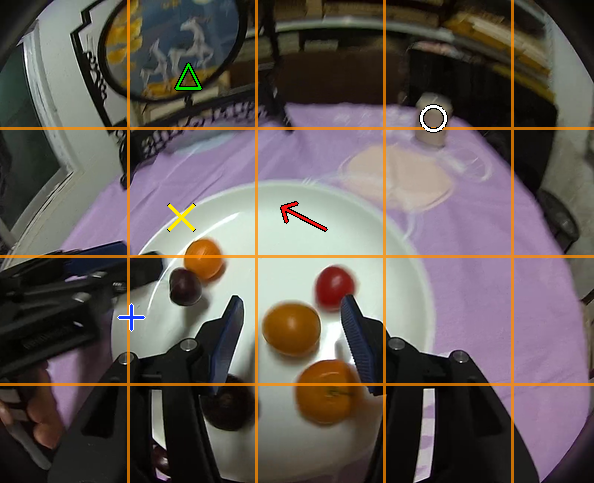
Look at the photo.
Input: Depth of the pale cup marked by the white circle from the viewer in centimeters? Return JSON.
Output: {"answer_cm": 28.6}
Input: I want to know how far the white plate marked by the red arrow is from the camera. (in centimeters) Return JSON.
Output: {"answer_cm": 22.9}
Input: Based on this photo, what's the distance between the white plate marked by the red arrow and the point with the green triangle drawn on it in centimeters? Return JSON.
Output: {"answer_cm": 36.3}
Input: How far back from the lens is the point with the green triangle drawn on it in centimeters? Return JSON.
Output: {"answer_cm": 32.3}
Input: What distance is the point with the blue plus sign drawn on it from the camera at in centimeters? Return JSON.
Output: {"answer_cm": 15.7}
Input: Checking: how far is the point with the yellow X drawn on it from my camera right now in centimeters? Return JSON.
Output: {"answer_cm": 21.8}
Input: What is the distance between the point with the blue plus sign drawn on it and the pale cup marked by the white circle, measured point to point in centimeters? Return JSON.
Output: {"answer_cm": 48.1}
